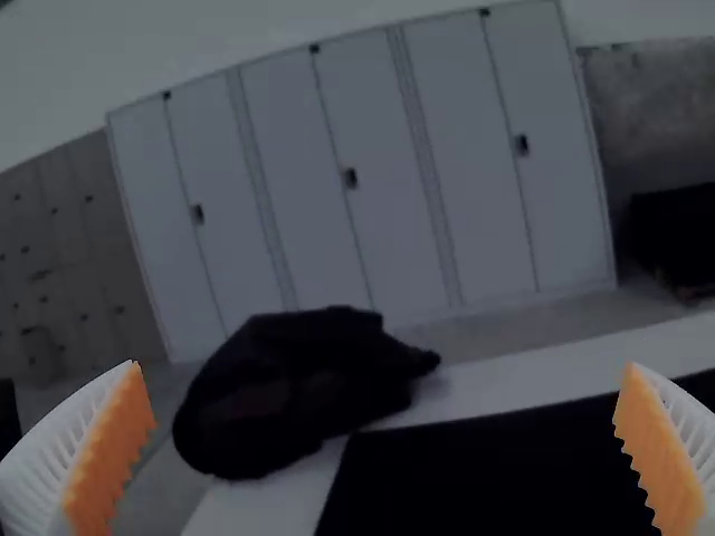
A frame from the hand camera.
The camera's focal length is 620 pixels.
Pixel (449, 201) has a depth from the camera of 354.3 cm.
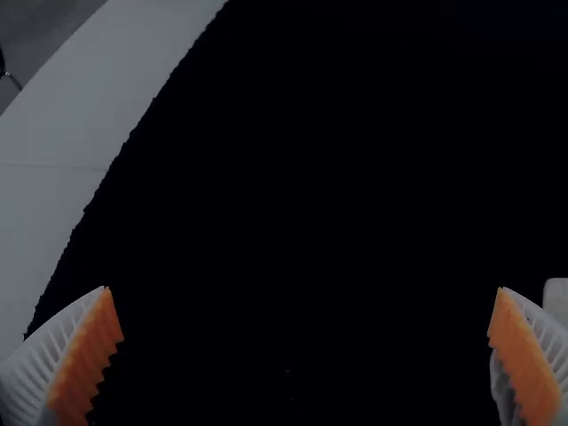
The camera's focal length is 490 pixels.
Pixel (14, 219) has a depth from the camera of 30.5 cm.
